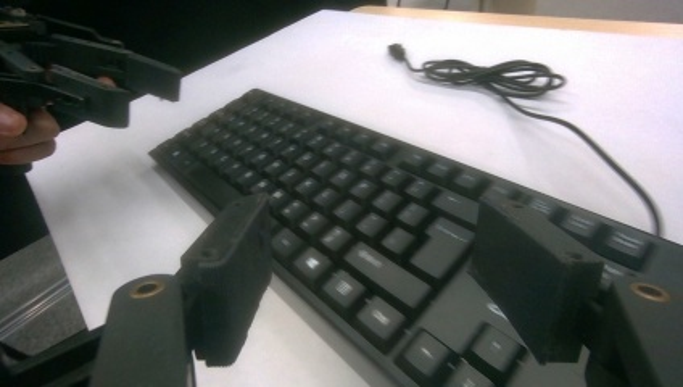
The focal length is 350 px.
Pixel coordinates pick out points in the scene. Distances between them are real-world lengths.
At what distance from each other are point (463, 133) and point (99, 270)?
287mm

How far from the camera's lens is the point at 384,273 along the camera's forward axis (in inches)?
6.78

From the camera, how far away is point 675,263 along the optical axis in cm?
14.7

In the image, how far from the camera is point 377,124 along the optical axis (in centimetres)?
31.1

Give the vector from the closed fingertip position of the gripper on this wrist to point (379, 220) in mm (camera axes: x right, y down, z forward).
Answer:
(13, 8, 85)

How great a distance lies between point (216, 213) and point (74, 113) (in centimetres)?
10.0

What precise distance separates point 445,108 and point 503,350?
0.223 meters

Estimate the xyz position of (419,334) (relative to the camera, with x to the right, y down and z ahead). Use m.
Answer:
(0.033, 0.060, 0.148)

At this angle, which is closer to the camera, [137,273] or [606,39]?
[137,273]

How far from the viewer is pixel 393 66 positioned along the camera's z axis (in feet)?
1.295

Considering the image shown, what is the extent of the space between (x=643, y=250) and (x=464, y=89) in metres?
0.213

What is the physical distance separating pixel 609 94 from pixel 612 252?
0.184 metres

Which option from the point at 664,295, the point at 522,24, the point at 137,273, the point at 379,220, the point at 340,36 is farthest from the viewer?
the point at 340,36

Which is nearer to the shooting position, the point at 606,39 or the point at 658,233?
the point at 658,233

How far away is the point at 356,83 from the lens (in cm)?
38.0

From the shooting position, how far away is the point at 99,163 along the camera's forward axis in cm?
35.4

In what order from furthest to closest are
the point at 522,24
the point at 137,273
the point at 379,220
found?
the point at 522,24 → the point at 137,273 → the point at 379,220

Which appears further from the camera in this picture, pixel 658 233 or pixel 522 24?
pixel 522 24

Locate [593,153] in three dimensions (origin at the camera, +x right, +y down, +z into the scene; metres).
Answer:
(0.169, -0.026, 0.233)

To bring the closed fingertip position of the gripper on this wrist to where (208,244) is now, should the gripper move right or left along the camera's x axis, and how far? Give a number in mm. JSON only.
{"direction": "left", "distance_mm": 36}

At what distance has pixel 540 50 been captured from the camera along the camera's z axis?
1.168ft

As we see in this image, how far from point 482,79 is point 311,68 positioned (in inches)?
8.20

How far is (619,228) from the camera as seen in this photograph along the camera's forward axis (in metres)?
0.164

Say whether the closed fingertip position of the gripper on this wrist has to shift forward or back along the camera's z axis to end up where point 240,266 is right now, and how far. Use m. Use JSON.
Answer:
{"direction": "back", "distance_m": 0.038}

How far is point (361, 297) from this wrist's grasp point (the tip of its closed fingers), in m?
0.068

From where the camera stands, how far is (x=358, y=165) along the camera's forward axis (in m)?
0.239

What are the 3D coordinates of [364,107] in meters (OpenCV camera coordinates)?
(0.023, -0.083, 0.339)
